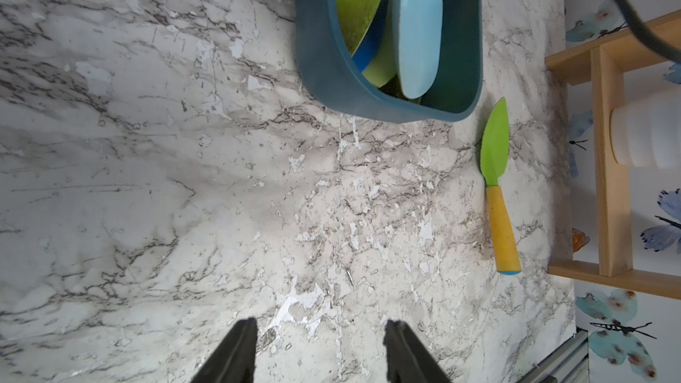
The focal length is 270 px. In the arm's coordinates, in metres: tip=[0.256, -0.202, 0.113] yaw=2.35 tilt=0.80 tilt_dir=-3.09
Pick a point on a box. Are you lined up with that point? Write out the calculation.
Box: at (389, 99)
Spot straight below the gripper: (231, 275)
Gap right in the image ≈ 0.074 m
Gap up in the image ≈ 0.104 m
Image right, in the arm's axes = (cos(yaw), sin(yaw)) = (cos(2.35), sin(2.35)) = (-0.703, 0.711)
Image up, in the arm's axes = (-sin(yaw), cos(yaw)) = (-0.711, -0.703)
Move = gap right × image right + gap up × image up = 0.074 × (-0.703, 0.711) + 0.104 × (-0.711, -0.703) = (-0.126, -0.020) m
New position = tip + move = (0.256, -0.202) + (-0.126, -0.020) = (0.130, -0.222) m
Length of the move = √((-0.126)² + (-0.020)²) = 0.128 m
Lined up (within 0.02 m)? 0.128 ≥ 0.02, so no
